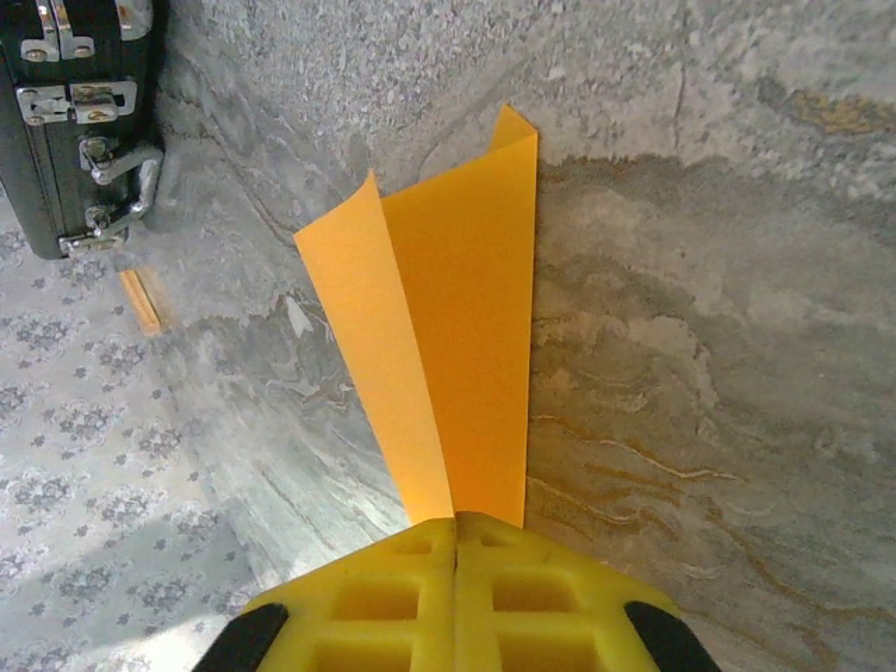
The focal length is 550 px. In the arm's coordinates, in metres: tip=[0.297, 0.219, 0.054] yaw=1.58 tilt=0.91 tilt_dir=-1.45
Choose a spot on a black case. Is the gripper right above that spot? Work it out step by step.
Black case: pixel (70, 114)
Where the gripper would land: (601, 446)
Gap right in the picture: about -0.238 m
Gap up in the picture: about 0.047 m
Picture right, in the arm's axes = (cos(yaw), sin(yaw)) = (cos(1.58), sin(1.58)) = (-0.009, 1.000)
Picture up, in the arm's axes = (-sin(yaw), cos(yaw)) = (-1.000, -0.009)
Move = gap right * picture right + gap up * picture up = -0.238 * (-0.009, 1.000) + 0.047 * (-1.000, -0.009) = (-0.045, -0.238) m
Goal = tip + move = (0.297, 0.219) + (-0.045, -0.238) = (0.252, -0.019) m
Distance to move = sqrt((-0.045)^2 + (-0.238)^2) = 0.242 m
Lined up (within 0.02 m)? 0.242 >= 0.02, so no
